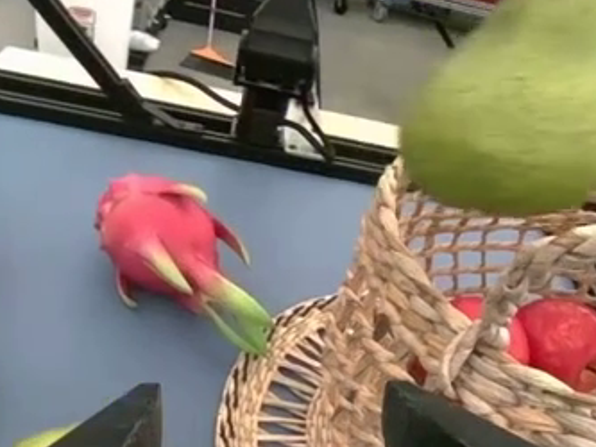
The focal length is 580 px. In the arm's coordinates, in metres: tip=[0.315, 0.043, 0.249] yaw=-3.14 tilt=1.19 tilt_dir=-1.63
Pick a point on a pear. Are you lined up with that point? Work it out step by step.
Pear: pixel (521, 97)
Spot straight below the gripper: below the picture
Gap right in the picture ≈ 0.092 m
Gap up in the picture ≈ 0.126 m
Picture right, in the arm's axes = (cos(yaw), sin(yaw)) = (cos(-3.14), sin(-3.14)) = (-1.000, -0.002)
Picture up, in the arm's axes = (-sin(yaw), cos(yaw)) = (0.002, -1.000)
Move = gap right · picture right + gap up · picture up = 0.092 · (-1.000, -0.002) + 0.126 · (0.002, -1.000) = (-0.092, -0.126) m
Goal = tip + move = (0.315, 0.043) + (-0.092, -0.126) = (0.223, -0.083) m
Length of the move = √((-0.092)² + (-0.126)²) = 0.156 m
Lined up (within 0.02 m)? 0.156 ≥ 0.02, so no
